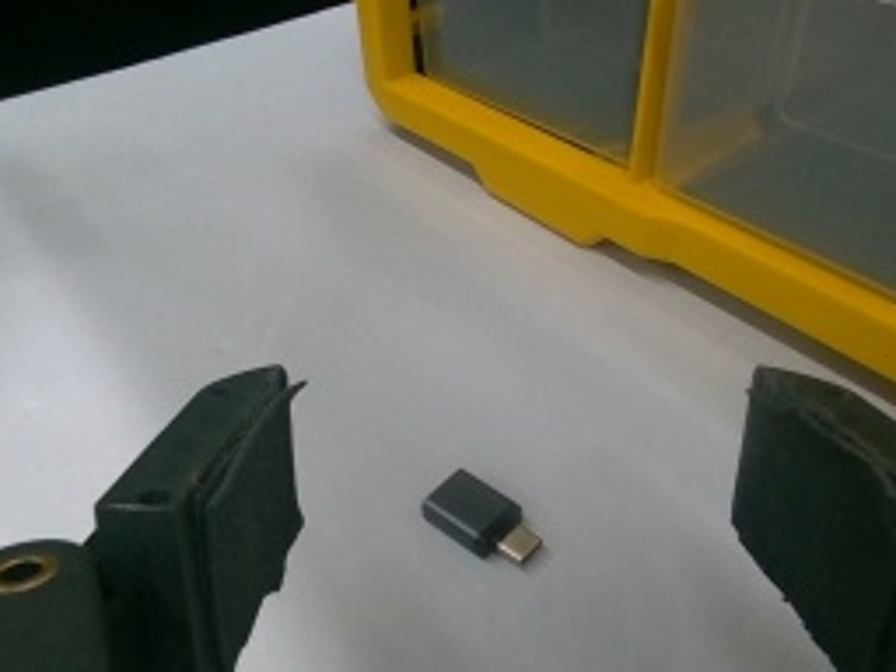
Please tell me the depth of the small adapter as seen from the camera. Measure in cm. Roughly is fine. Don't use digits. Seventeen centimetres
